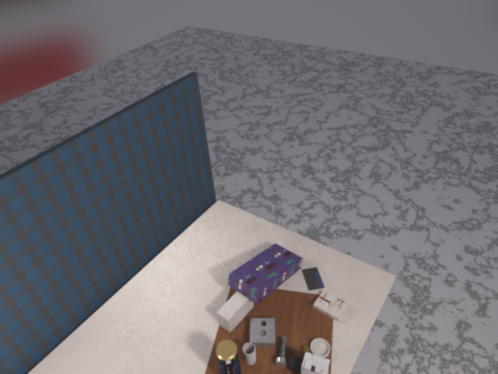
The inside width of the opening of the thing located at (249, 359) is 3.0 cm.
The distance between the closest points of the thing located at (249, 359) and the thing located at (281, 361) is 5.4 cm.
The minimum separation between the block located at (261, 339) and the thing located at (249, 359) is 1.8 cm.
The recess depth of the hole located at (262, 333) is 1.4 cm.
